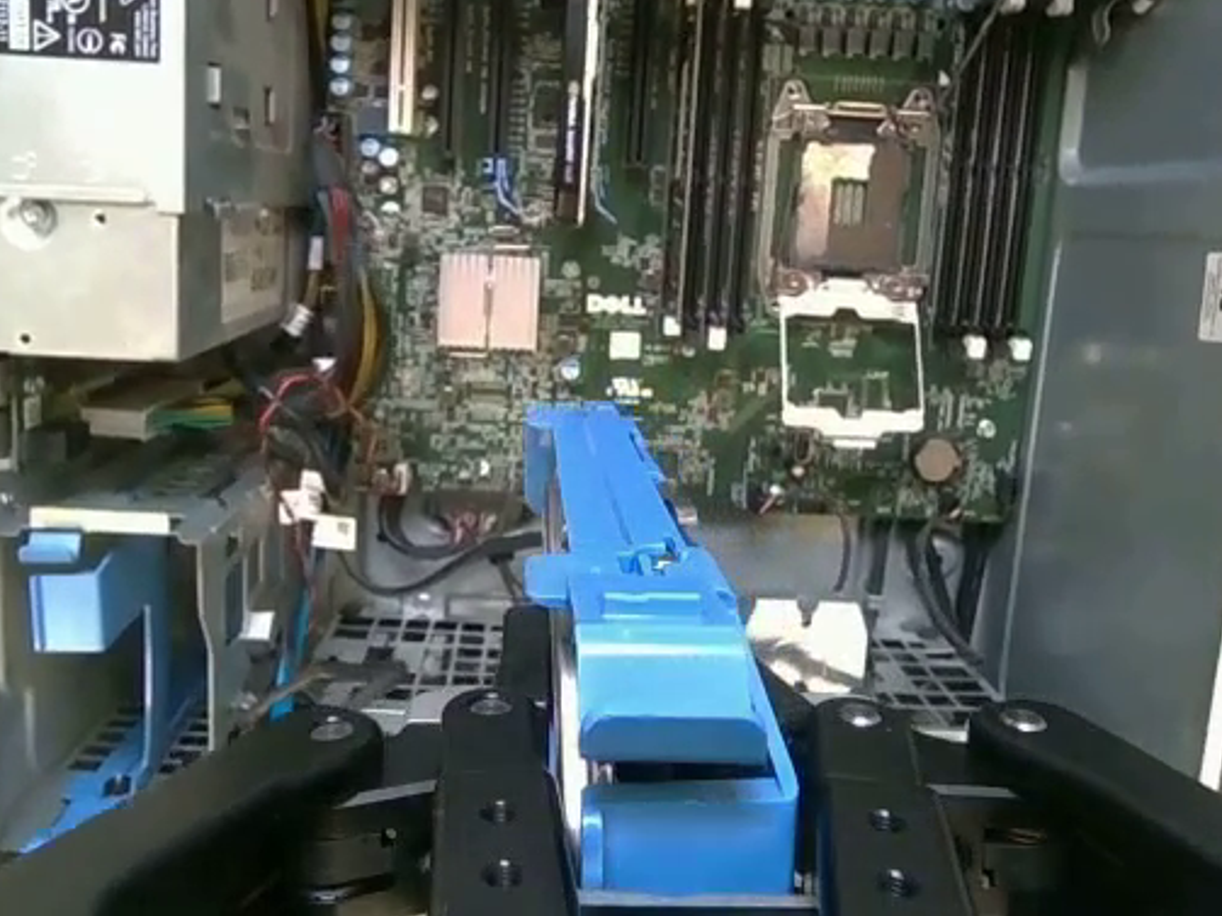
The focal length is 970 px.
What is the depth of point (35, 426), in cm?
32.0
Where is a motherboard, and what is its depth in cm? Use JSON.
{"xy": [700, 117], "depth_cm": 42.3}
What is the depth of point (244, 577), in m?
0.358
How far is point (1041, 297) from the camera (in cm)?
43.6
